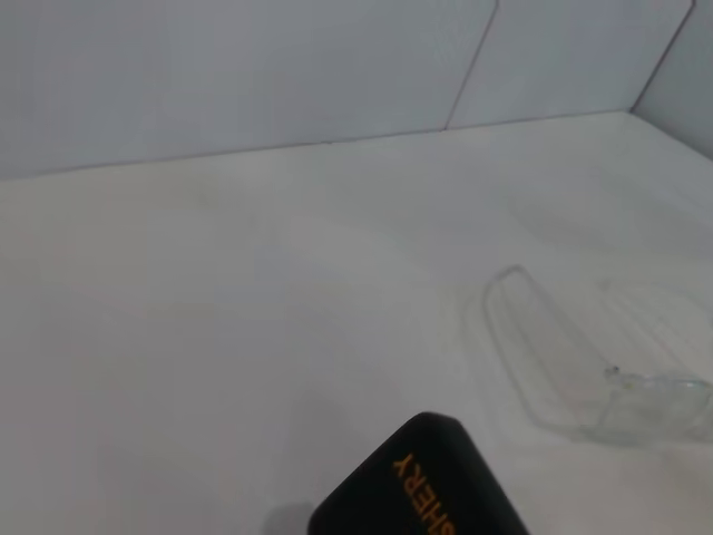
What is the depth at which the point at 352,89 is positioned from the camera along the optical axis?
519 millimetres

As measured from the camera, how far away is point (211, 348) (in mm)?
330

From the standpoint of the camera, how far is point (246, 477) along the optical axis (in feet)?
0.915

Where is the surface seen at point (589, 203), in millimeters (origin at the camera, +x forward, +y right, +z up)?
(606, 214, 60)

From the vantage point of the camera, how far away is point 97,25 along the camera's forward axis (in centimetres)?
36.4

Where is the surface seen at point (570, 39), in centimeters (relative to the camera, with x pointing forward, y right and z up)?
(66.6, 21.6, 22.5)

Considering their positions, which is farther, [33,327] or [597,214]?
[597,214]

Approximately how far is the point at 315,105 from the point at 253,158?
0.064 metres

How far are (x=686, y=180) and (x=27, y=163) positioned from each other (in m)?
0.637

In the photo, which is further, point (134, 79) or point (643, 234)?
point (643, 234)

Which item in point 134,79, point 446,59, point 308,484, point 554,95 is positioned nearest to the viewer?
point 308,484

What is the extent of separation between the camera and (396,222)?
1.568 ft

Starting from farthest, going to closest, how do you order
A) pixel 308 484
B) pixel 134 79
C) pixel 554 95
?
pixel 554 95
pixel 134 79
pixel 308 484

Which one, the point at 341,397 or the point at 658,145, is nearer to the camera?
the point at 341,397

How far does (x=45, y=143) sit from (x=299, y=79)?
0.174 metres

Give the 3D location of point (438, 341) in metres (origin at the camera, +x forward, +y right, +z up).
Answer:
(0.385, 0.051, -0.040)

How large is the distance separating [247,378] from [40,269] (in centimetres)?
11.9

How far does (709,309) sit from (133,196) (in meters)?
0.419

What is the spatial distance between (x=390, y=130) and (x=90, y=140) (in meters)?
0.262

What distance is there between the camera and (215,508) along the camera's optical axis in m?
0.264

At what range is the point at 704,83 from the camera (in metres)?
0.788

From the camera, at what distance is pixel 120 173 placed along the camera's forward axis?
0.425 m

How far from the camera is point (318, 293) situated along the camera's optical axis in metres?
0.387
